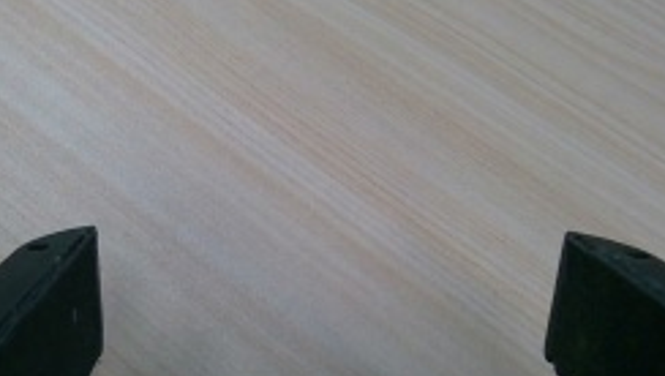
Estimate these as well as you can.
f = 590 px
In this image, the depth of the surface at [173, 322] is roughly 12 centimeters.
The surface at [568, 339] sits 10 centimeters from the camera.
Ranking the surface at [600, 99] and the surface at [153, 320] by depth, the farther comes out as the surface at [600, 99].
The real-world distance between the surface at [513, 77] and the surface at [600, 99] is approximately 3 centimeters.
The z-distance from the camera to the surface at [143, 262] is 12 centimeters.
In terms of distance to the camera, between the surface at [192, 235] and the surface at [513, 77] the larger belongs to the surface at [513, 77].
